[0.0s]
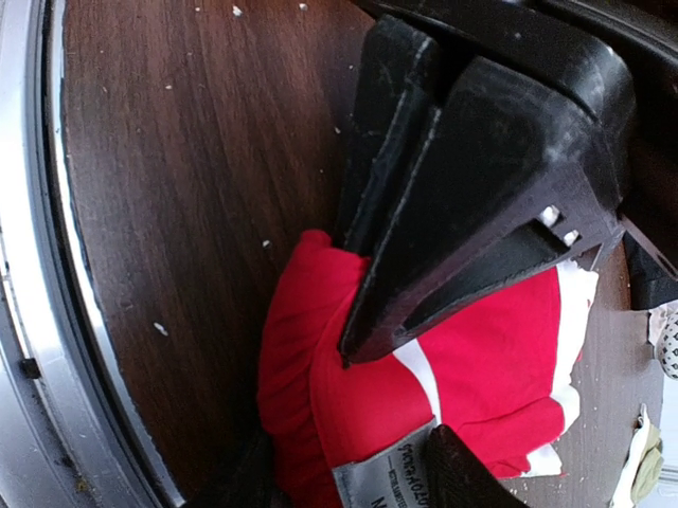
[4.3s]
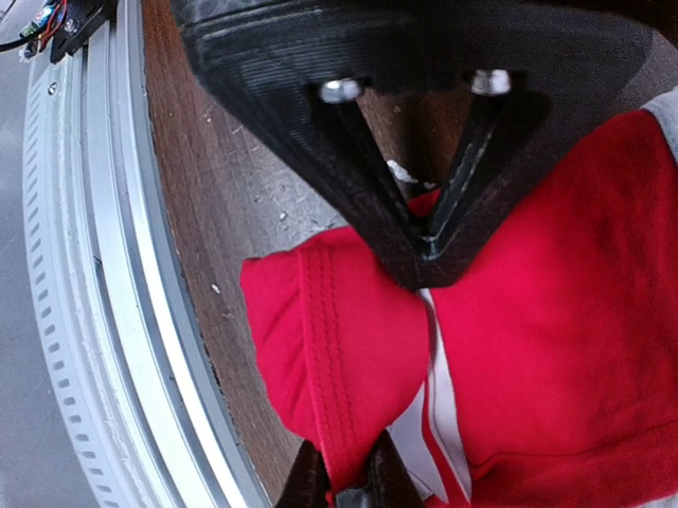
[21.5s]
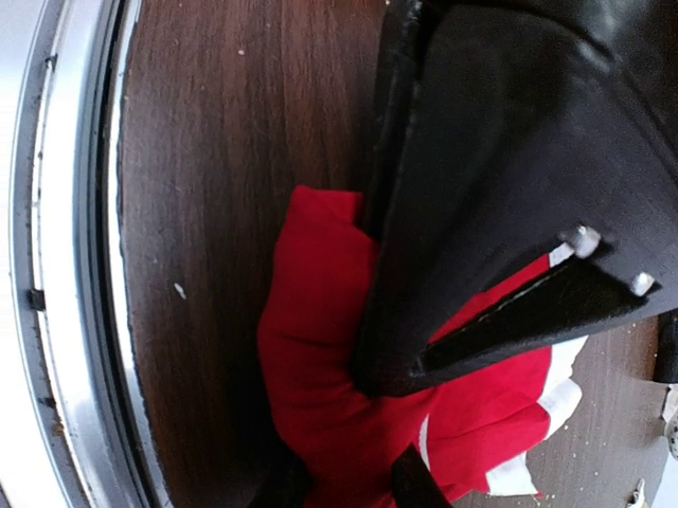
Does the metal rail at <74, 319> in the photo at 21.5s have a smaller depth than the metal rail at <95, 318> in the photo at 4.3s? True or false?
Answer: true
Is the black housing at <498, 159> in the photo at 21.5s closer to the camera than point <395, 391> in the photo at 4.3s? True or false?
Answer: true
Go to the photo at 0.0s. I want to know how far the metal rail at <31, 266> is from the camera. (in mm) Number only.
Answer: 67
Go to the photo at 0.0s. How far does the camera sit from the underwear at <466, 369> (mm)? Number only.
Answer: 126
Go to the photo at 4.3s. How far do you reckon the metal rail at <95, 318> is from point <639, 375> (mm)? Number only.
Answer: 225
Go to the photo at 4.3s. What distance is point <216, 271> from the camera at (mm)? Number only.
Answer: 130
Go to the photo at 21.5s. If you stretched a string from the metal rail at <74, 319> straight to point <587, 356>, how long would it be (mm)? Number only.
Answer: 241
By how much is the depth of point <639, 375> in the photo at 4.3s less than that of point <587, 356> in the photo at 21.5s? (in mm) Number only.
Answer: 99
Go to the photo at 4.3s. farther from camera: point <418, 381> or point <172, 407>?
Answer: point <172, 407>
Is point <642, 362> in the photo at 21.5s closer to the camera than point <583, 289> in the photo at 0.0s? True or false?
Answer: false
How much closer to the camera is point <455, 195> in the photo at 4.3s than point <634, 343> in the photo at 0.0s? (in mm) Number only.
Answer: 233
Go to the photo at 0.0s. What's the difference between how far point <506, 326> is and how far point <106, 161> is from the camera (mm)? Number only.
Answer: 56
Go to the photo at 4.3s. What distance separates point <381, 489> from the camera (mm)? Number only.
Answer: 62
